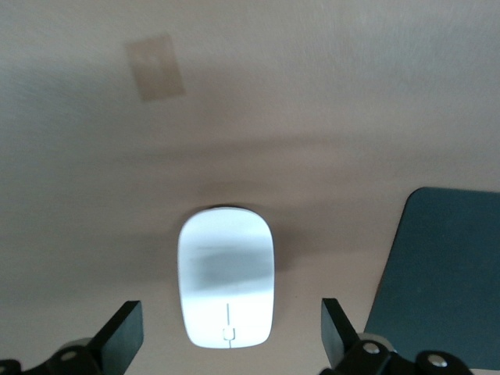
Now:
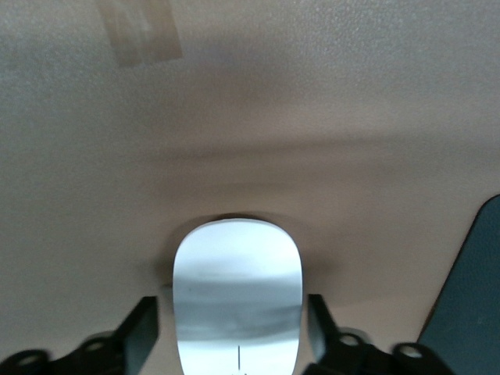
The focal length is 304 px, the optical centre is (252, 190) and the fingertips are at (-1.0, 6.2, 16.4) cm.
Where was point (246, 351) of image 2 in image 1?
[234, 307]
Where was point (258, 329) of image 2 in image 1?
[241, 290]
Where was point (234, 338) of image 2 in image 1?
[224, 295]
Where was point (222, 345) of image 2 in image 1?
[215, 303]
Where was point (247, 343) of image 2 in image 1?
[234, 300]
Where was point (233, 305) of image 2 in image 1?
[223, 271]
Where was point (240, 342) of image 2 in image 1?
[228, 299]
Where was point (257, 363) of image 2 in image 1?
[241, 318]
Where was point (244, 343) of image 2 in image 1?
[232, 300]
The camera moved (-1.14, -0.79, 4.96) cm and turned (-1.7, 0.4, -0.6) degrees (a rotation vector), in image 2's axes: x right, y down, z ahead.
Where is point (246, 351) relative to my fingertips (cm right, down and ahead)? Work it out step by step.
Match in image 1: (234, 307)
Lens distortion: small
Corrected for the turn = (234, 307) rotated by (1.7, -0.4, 0.6) degrees = (231, 297)
Shift in y = 297 - 351 = -54 px
Pixels from centre = 297 - 190 = 107 px
Depth = (focal length · move down - pixels from centre · move ahead) / shift = (304 · (-0.79) - 107 · 4.96) / (-54) = (-240.16 - 530.72) / (-54) = -770.88 / (-54) = 14.3 cm
Right of the camera = (x - centre x) · depth / focal length = (246 - 252) · 14.3 / 304 = -0.3 cm
Down from the camera = (y - centre y) · depth / focal length = (351 - 190) · 14.3 / 304 = 7.6 cm
Offset = (right, down, depth) - fingertips = (-0.3, 7.6, 14.3) - (-1.0, 6.2, 16.4) = (0.7, 1.4, -2.1) cm
Would closing now pinch that exact spot? maybe
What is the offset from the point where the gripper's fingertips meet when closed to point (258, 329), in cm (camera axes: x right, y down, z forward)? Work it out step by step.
Match in image 1: (241, 290)
Lens distortion: small
Corrected for the turn = (241, 290) rotated by (1.7, -0.4, 0.6) degrees = (238, 280)
Shift in y = 280 - 329 = -49 px
Pixels from centre = 280 - 190 = 90 px
Depth = (focal length · move down - pixels from centre · move ahead) / shift = (304 · (-0.79) - 90 · 4.96) / (-49) = (-240.16 - 446.4) / (-49) = -686.56 / (-49) = 14.0 cm
Right of the camera = (x - centre x) · depth / focal length = (258 - 252) · 14.0 / 304 = 0.3 cm
Down from the camera = (y - centre y) · depth / focal length = (329 - 190) · 14.0 / 304 = 6.4 cm
Offset = (right, down, depth) - fingertips = (0.3, 6.4, 14.0) - (-1.0, 6.2, 16.4) = (1.3, 0.2, -2.4) cm
Would closing now pinch that exact spot? yes
